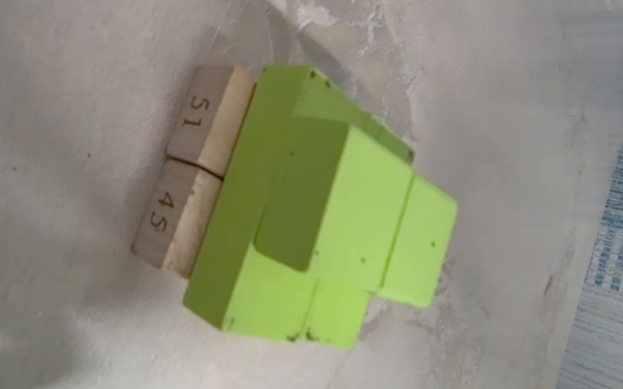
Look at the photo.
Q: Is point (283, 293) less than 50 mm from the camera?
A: No
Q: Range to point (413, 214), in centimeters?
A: 12.2 cm
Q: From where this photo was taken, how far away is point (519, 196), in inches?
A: 13.9 in
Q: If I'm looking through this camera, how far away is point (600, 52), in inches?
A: 17.8 in
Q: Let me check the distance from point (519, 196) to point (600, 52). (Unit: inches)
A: 7.0 in
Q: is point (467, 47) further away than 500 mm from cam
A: No
